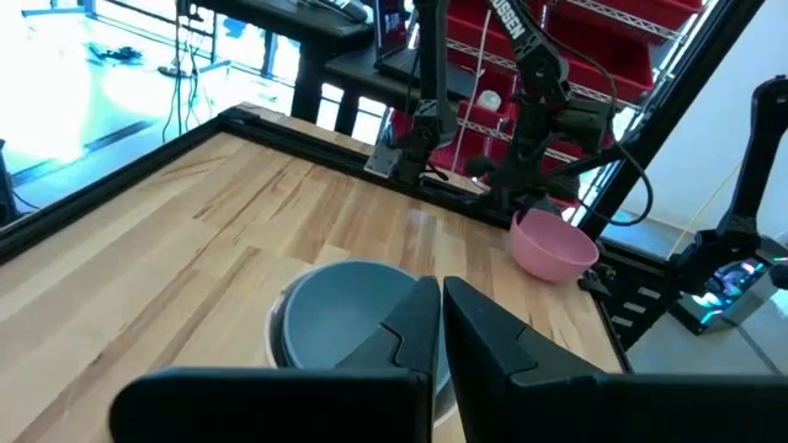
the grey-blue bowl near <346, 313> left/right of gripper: left
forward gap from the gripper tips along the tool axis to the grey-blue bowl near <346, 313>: 22.8 centimetres
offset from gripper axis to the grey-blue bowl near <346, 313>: left 5.9 centimetres, then down 15.0 centimetres
